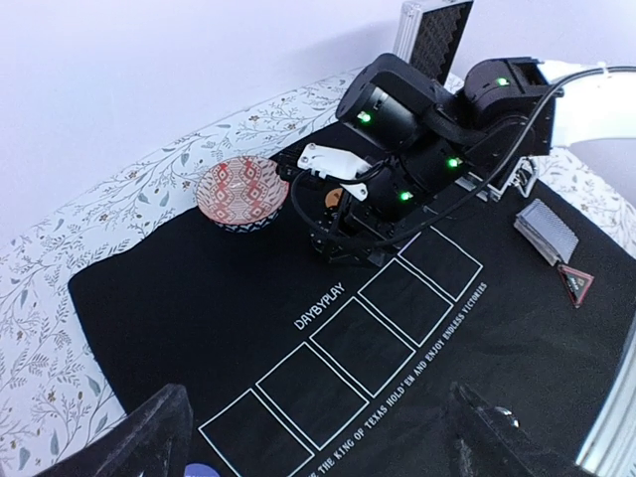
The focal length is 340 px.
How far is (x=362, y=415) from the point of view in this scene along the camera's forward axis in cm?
30.5

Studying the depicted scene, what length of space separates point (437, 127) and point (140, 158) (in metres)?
0.489

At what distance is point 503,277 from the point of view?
0.398 metres

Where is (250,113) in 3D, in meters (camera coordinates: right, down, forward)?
(-0.119, -0.223, 0.594)

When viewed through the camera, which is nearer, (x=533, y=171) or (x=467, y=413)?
(x=467, y=413)

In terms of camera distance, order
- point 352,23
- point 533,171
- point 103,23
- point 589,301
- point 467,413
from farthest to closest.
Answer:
point 352,23 > point 533,171 > point 589,301 > point 103,23 > point 467,413

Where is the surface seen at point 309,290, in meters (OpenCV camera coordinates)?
(-0.007, 0.065, 0.389)

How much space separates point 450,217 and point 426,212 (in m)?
0.036

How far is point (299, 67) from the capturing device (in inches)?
24.09

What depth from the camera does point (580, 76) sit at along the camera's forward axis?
0.184 meters

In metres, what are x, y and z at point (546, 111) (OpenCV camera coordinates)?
(0.166, -0.088, 0.194)

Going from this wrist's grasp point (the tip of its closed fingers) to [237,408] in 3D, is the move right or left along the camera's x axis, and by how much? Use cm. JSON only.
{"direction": "left", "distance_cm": 7.9}

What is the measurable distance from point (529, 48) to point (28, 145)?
3.172 ft

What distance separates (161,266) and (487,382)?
1.355ft

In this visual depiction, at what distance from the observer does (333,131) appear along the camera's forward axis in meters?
0.558

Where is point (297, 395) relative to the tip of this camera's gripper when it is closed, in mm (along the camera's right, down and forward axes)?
(-18, 111, 224)

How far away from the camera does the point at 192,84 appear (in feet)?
1.630

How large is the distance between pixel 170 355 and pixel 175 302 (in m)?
0.065

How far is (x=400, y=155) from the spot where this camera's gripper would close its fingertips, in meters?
0.242

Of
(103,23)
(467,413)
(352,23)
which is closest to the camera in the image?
(467,413)

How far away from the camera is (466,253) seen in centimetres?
42.0

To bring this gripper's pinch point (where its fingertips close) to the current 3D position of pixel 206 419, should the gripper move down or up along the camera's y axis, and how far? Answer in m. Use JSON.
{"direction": "down", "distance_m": 0.136}

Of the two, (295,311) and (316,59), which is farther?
(316,59)

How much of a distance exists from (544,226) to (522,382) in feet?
0.742

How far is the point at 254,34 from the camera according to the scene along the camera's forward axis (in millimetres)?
502

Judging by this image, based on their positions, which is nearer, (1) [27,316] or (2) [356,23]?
(1) [27,316]

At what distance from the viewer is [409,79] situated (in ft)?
0.752
